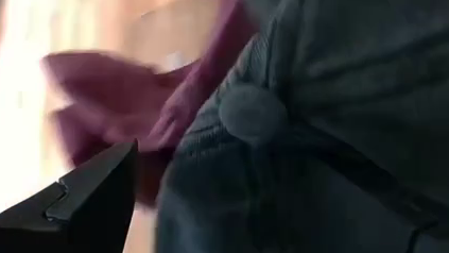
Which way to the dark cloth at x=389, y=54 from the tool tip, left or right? right
